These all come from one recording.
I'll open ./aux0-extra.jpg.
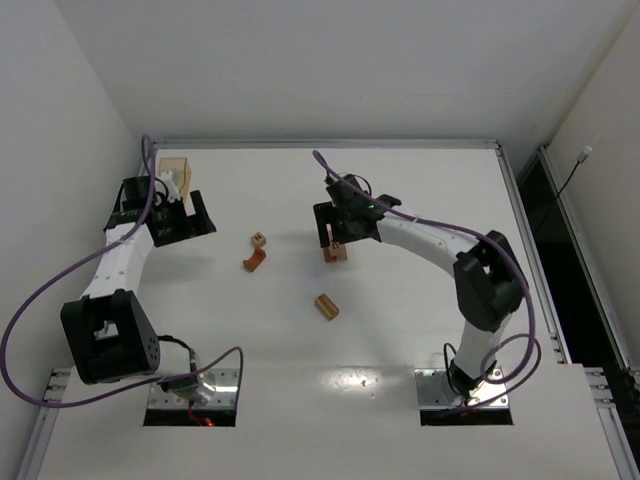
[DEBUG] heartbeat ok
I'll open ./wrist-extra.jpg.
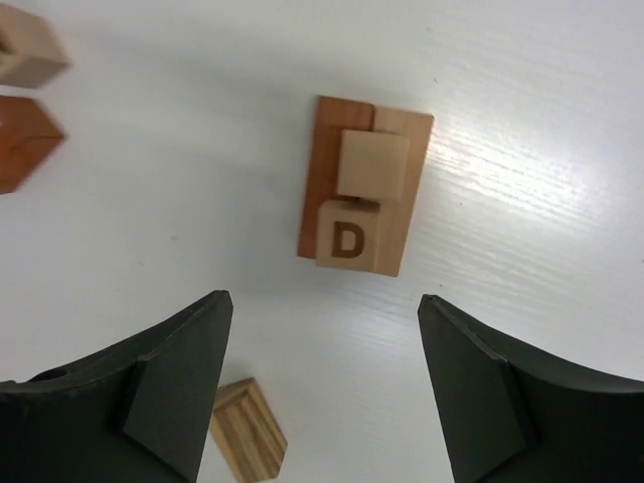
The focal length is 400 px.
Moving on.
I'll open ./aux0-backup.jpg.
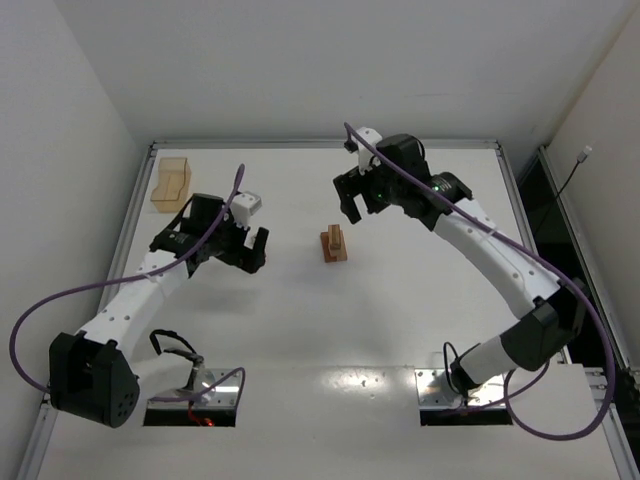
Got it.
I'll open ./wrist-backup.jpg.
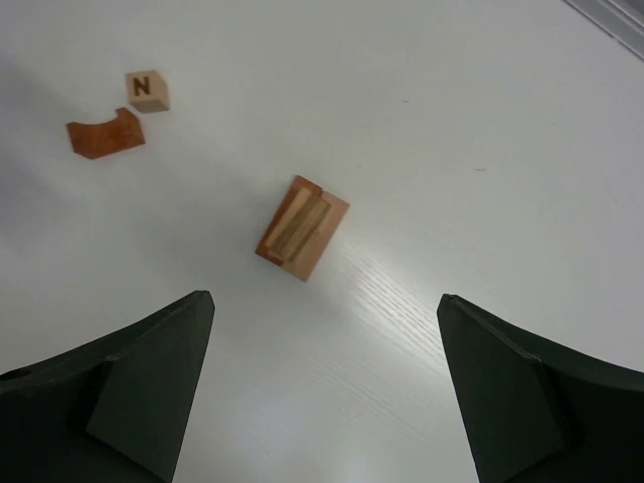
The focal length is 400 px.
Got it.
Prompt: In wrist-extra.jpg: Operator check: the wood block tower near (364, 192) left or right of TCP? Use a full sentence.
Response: Relative to the gripper, the wood block tower near (364, 192) is on the right.

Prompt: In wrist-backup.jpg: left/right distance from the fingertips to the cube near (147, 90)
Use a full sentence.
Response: To line the gripper up with the cube near (147, 90), it needs to move 170mm left.

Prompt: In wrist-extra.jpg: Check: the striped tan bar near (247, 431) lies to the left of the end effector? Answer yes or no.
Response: yes

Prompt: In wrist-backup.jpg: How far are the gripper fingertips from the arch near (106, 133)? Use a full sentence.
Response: The Euclidean distance from the gripper fingertips to the arch near (106, 133) is 359mm.

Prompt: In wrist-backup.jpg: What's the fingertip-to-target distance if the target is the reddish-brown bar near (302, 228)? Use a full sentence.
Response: The distance separating the reddish-brown bar near (302, 228) from the fingertips is 191mm.

